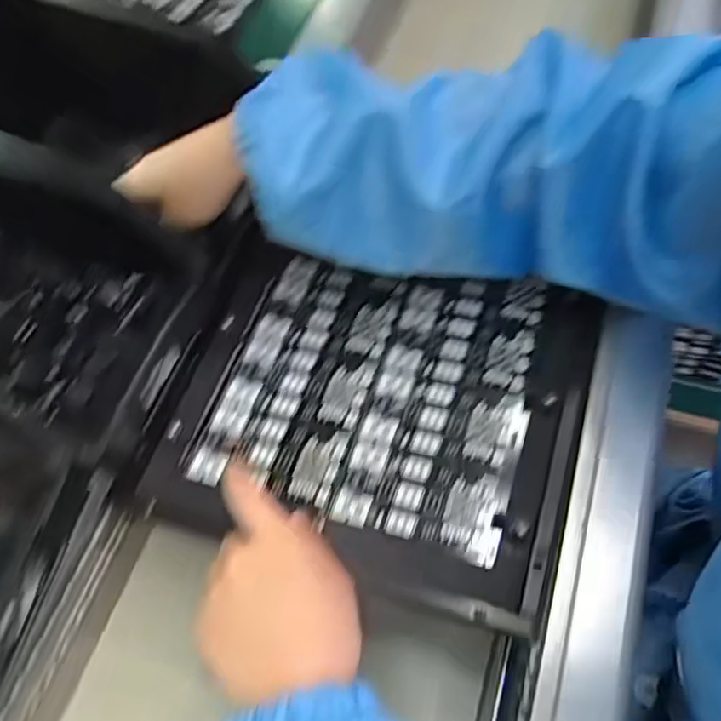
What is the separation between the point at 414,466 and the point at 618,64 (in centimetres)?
25.9

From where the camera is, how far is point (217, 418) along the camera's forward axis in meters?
0.433

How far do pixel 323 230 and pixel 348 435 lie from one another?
13.5 cm

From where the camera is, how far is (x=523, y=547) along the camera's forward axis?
36.2cm

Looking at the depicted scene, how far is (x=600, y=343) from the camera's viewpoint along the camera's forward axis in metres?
0.449

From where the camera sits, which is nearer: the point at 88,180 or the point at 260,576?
the point at 260,576

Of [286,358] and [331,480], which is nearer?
[331,480]

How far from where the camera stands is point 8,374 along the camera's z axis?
0.419 metres

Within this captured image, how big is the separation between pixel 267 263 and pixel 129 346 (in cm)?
14.4

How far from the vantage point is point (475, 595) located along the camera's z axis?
1.153 ft

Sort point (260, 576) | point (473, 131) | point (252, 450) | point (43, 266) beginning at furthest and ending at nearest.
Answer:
1. point (43, 266)
2. point (252, 450)
3. point (473, 131)
4. point (260, 576)

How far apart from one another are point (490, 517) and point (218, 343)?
0.234 m

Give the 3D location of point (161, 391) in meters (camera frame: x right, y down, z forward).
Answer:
(-0.129, 0.021, 0.401)

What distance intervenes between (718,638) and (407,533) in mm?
175

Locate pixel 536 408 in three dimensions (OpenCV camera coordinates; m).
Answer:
(0.119, 0.033, 0.413)

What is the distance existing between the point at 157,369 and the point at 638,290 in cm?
32.1

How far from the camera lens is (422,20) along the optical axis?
1.149 metres

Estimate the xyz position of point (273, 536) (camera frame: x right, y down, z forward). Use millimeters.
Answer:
(-45, 91, 312)

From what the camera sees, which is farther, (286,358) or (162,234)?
(286,358)

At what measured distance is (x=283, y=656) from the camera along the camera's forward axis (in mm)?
266

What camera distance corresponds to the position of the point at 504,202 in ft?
1.255

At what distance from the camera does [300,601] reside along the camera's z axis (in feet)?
0.938

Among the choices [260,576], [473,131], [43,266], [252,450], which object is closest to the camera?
[260,576]
